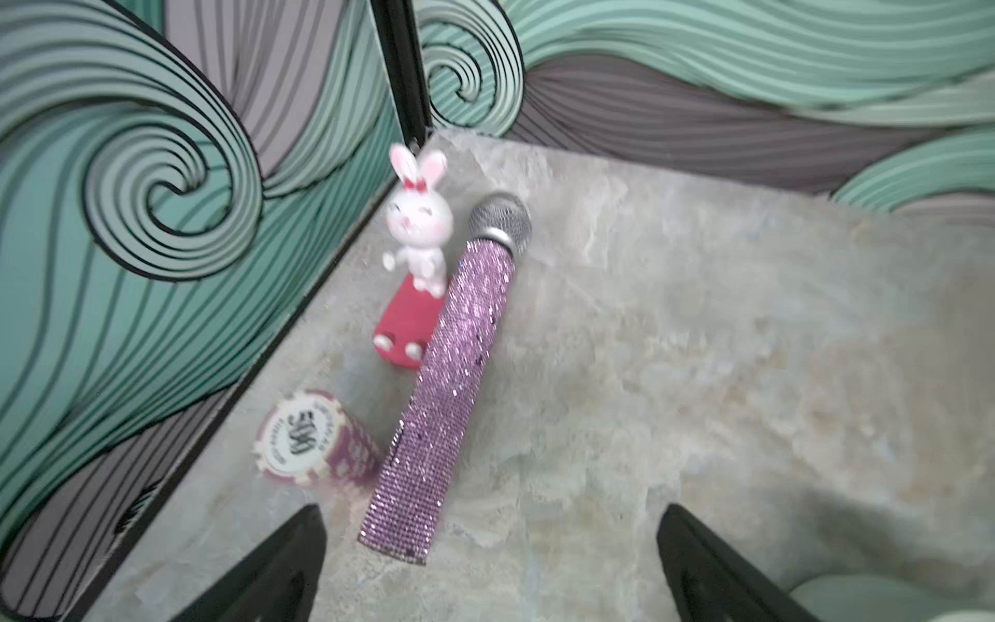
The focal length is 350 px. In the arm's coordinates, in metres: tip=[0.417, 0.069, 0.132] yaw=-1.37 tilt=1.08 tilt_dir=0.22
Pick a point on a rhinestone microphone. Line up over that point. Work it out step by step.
Rhinestone microphone: at (446, 377)
Where the gripper would land: (498, 547)
Offset right in the picture ~ -0.030 m
Offset up in the picture ~ 0.080 m
Picture right, in the arm's axes = (cos(yaw), sin(yaw)) = (cos(-1.37), sin(-1.37)) = (0.199, -0.980)
Picture up, in the arm's axes = (-sin(yaw), cos(yaw)) = (0.980, 0.199)
Move = offset right * picture right + offset up * picture up = -0.030 * (0.199, -0.980) + 0.080 * (0.980, 0.199) = (0.072, 0.045) m
New position = tip + move = (0.417, 0.069) + (0.072, 0.045) = (0.489, 0.114) m
Distance to move = sqrt(0.072**2 + 0.045**2) = 0.085 m
Lined up already (within 0.02 m)? 0.085 >= 0.02, so no
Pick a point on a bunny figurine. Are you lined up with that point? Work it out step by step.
Bunny figurine: at (417, 231)
Where the gripper would land: (498, 547)
Offset right in the picture ~ -0.049 m
Offset up in the picture ~ 0.156 m
Picture right, in the arm's axes = (cos(yaw), sin(yaw)) = (cos(-1.37), sin(-1.37)) = (0.199, -0.980)
Picture up, in the arm's axes = (-sin(yaw), cos(yaw)) = (0.980, 0.199)
Move = offset right * picture right + offset up * picture up = -0.049 * (0.199, -0.980) + 0.156 * (0.980, 0.199) = (0.143, 0.079) m
New position = tip + move = (0.417, 0.069) + (0.143, 0.079) = (0.560, 0.148) m
Distance to move = sqrt(0.143**2 + 0.079**2) = 0.163 m
Lined up (within 0.02 m)? 0.163 >= 0.02, so no
